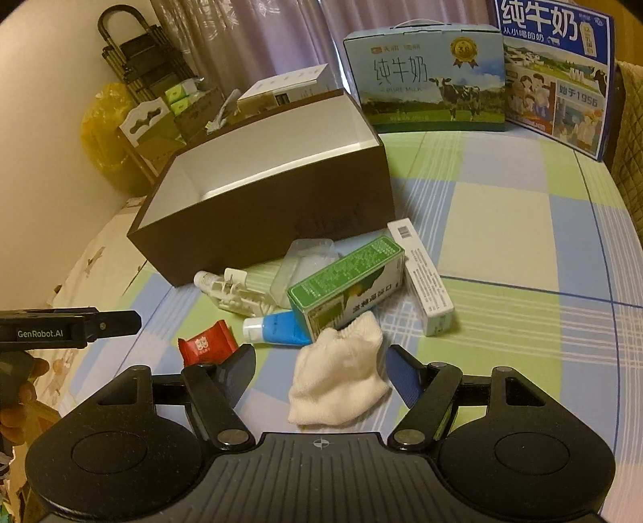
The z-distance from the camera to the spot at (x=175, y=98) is 119.5 cm.
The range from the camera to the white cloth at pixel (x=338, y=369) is 22.9 cm.
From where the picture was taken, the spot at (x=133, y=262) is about 105.9 cm away.
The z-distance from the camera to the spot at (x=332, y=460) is 5.1 cm.
